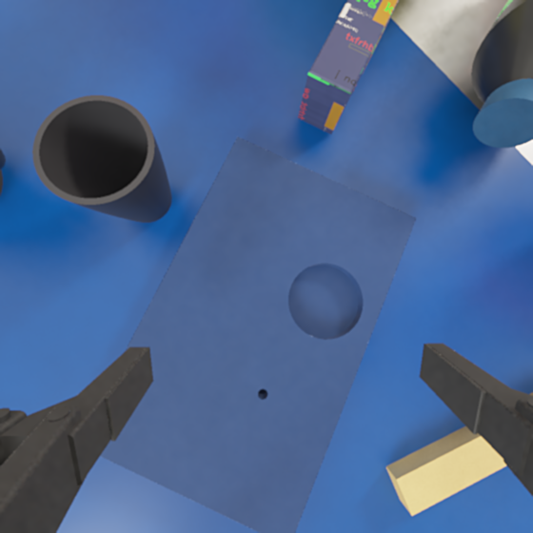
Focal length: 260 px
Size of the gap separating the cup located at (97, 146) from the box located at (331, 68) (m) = 0.085
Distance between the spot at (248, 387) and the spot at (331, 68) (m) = 0.171
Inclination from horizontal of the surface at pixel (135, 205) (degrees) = 82
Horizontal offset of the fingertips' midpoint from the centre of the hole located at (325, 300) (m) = 0.036
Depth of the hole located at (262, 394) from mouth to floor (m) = 0.008
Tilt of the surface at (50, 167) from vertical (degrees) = 5
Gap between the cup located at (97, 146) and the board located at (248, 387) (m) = 0.017
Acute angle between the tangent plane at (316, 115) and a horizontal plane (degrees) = 90
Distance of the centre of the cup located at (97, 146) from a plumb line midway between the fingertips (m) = 0.116
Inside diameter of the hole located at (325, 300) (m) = 0.042
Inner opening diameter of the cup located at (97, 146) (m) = 0.042
